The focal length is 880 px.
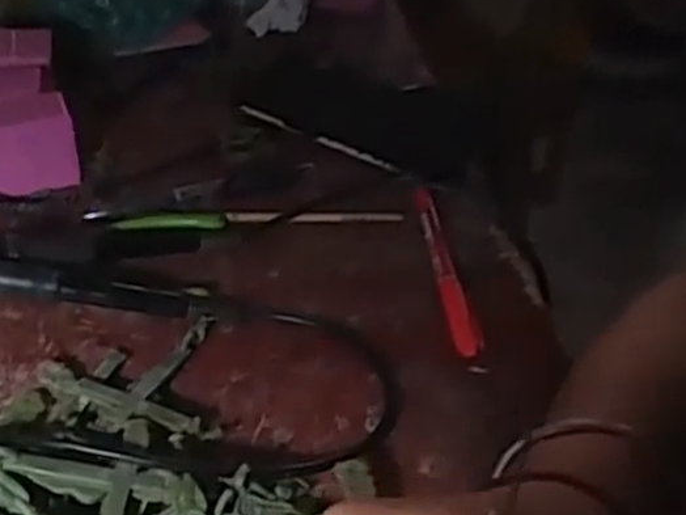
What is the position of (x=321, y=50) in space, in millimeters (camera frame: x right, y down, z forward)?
(-19, -165, 715)

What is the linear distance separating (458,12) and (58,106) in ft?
1.879

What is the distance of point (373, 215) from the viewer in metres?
0.538

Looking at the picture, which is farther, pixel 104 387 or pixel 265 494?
pixel 104 387

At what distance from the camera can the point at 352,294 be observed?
0.487 m

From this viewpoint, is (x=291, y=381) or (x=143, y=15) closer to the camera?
(x=291, y=381)

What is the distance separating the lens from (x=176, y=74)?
2.157 ft

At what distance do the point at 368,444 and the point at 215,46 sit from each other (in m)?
0.405

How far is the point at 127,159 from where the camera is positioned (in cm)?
57.2

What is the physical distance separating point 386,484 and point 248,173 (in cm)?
23.9

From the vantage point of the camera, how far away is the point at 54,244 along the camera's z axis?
0.488m

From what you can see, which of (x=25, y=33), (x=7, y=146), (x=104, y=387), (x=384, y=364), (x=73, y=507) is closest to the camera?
(x=73, y=507)

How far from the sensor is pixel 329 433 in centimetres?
41.3

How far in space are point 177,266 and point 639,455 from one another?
0.260 meters

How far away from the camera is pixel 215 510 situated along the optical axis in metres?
0.353

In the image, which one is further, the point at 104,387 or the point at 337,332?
the point at 337,332

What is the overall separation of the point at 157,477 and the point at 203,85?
37.0cm

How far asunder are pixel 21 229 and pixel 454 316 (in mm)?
258

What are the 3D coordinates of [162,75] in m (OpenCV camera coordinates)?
(-0.136, -0.139, 0.656)

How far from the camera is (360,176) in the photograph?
568 millimetres

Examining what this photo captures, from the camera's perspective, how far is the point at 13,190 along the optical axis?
1.807 ft

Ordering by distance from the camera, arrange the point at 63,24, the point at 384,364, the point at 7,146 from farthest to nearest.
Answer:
the point at 63,24
the point at 7,146
the point at 384,364

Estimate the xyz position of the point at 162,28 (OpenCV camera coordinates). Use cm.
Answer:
(-14.4, -18.4, 69.2)
